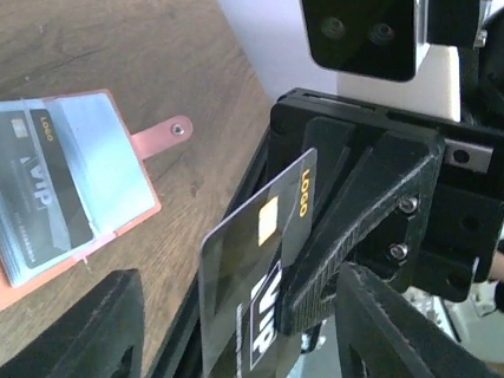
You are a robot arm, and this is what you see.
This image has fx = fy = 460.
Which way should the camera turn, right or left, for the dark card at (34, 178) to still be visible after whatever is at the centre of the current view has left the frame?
Left.

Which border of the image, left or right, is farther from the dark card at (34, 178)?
Right.

